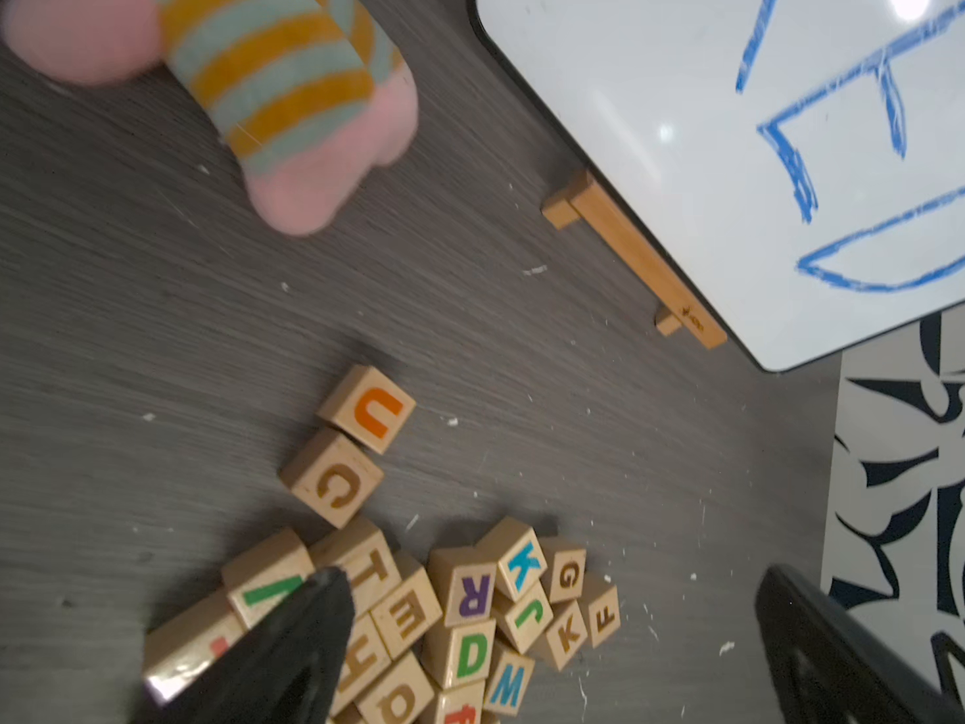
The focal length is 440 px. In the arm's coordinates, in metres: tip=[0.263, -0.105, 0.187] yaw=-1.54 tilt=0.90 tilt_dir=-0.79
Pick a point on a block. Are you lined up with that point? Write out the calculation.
Block: at (366, 408)
Spot straight below the gripper: (331, 485)
Gap right in the image ≈ 0.015 m
Gap up in the image ≈ 0.033 m
Image right, in the arm's axes = (cos(yaw), sin(yaw)) = (cos(-1.54), sin(-1.54)) = (0.031, -1.000)
Image up, in the arm's axes = (-sin(yaw), cos(yaw)) = (1.000, 0.031)
Move = gap right * image right + gap up * image up = 0.015 * (0.031, -1.000) + 0.033 * (1.000, 0.031) = (0.033, -0.014) m
New position = tip + move = (0.263, -0.105) + (0.033, -0.014) = (0.296, -0.119) m
Length of the move = sqrt(0.033^2 + (-0.014)^2) = 0.036 m
Lined up (within 0.02 m)? 0.036 >= 0.02, so no
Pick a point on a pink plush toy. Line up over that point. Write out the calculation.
Pink plush toy: at (296, 73)
Spot straight below the gripper: (331, 485)
Gap right in the image ≈ -0.031 m
Gap up in the image ≈ 0.147 m
Image right, in the arm's axes = (cos(yaw), sin(yaw)) = (cos(-1.54), sin(-1.54)) = (0.031, -1.000)
Image up, in the arm's axes = (-sin(yaw), cos(yaw)) = (1.000, 0.031)
Move = gap right * image right + gap up * image up = -0.031 * (0.031, -1.000) + 0.147 * (1.000, 0.031) = (0.146, 0.036) m
New position = tip + move = (0.263, -0.105) + (0.146, 0.036) = (0.409, -0.069) m
Length of the move = sqrt(0.146^2 + 0.036^2) = 0.150 m
Lined up before the move (within 0.02 m)? 0.150 >= 0.02, so no
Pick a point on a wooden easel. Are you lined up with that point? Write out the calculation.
Wooden easel: at (585, 202)
Spot straight below the gripper: (331, 485)
Gap right in the image ≈ 0.144 m
Gap up in the image ≈ 0.156 m
Image right, in the arm's axes = (cos(yaw), sin(yaw)) = (cos(-1.54), sin(-1.54)) = (0.031, -1.000)
Image up, in the arm's axes = (-sin(yaw), cos(yaw)) = (1.000, 0.031)
Move = gap right * image right + gap up * image up = 0.144 * (0.031, -1.000) + 0.156 * (1.000, 0.031) = (0.160, -0.139) m
New position = tip + move = (0.263, -0.105) + (0.160, -0.139) = (0.423, -0.244) m
Length of the move = sqrt(0.160^2 + (-0.139)^2) = 0.212 m
Lined up (within 0.02 m)? 0.212 >= 0.02, so no
